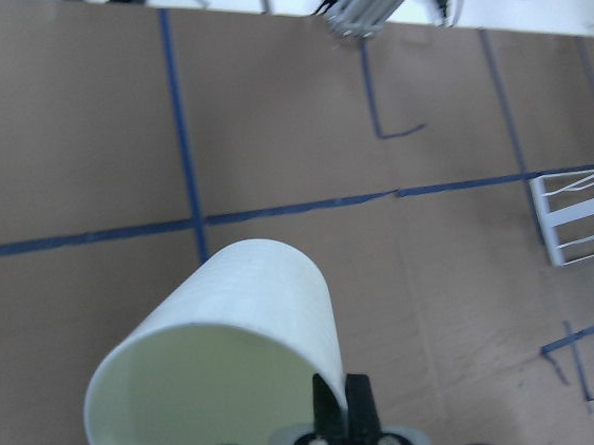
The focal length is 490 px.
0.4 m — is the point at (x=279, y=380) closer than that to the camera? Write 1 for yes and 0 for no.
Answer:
1
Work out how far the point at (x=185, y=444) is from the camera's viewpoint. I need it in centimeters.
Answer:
17.6 cm
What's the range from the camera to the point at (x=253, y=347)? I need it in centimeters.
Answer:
20.7 cm
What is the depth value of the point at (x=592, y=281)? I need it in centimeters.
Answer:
75.3 cm
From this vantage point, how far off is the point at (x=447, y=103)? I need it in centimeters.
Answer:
72.1 cm
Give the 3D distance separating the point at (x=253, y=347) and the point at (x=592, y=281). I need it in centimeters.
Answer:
73.0 cm
